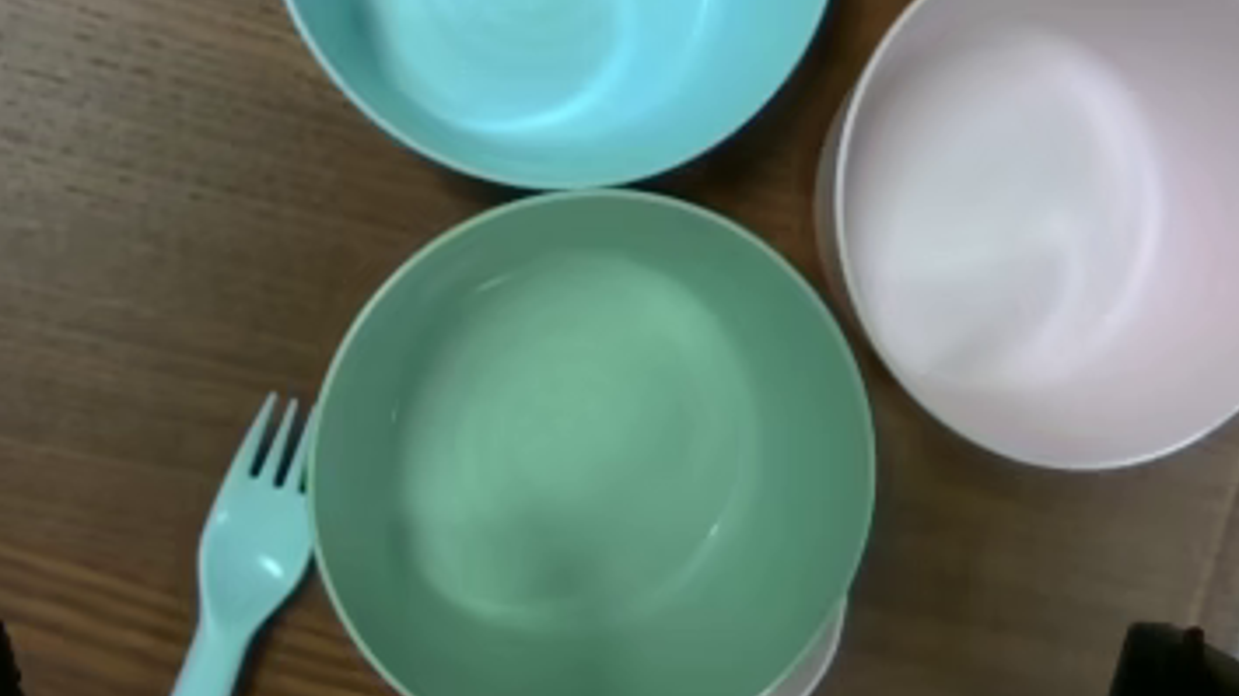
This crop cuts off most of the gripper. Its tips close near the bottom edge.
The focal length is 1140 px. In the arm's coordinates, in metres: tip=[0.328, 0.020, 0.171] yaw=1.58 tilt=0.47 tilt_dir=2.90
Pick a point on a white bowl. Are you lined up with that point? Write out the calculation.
White bowl: pixel (1076, 190)
Where the gripper would land: (471, 411)
Error right in the picture ≈ 0.157 m
Error up in the picture ≈ 0.057 m
Picture right, in the arm's axes = (cos(yaw), sin(yaw)) = (cos(1.58), sin(1.58)) = (-0.009, 1.000)
Picture up, in the arm's axes = (-sin(yaw), cos(yaw)) = (-1.000, -0.009)
Move = error right · picture right + error up · picture up = 0.157 · (-0.009, 1.000) + 0.057 · (-1.000, -0.009) = (-0.058, 0.156) m
Target = tip + move = (0.328, 0.020) + (-0.058, 0.156) = (0.270, 0.176) m
Length of the move = √((-0.058)² + 0.156²) = 0.166 m
Lined up (within 0.02 m)? 0.166 ≥ 0.02, so no
